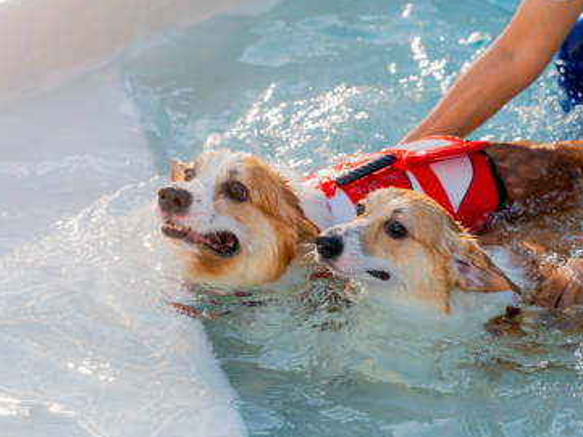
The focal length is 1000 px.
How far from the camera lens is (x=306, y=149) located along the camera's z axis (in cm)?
392

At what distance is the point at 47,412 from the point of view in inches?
102

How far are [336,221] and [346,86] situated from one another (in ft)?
4.94

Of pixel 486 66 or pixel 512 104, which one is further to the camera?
pixel 512 104

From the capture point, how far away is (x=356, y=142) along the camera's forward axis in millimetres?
3972

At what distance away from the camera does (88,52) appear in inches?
172

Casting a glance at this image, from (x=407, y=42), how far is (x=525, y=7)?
1513mm

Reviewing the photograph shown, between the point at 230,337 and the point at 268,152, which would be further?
the point at 268,152

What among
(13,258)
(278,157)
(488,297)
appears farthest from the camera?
(278,157)

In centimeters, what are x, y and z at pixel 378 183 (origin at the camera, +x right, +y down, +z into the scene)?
(26, -11, 297)

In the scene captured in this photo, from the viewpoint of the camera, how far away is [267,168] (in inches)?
113

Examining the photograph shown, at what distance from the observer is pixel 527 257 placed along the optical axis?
2.77 meters

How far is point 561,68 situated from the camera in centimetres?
391

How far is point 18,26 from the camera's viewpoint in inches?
160

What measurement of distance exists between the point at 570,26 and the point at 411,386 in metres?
1.35

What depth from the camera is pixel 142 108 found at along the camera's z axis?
164 inches

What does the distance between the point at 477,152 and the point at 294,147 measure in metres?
1.05

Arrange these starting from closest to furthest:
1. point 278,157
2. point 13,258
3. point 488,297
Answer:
point 488,297
point 13,258
point 278,157

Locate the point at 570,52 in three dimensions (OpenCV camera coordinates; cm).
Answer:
(108, -64, 385)

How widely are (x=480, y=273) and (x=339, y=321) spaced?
51cm

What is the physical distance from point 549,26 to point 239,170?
1.17 m

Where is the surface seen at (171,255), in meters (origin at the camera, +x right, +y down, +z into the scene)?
(-0.38, 0.12, 3.15)

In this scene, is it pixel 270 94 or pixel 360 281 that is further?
pixel 270 94
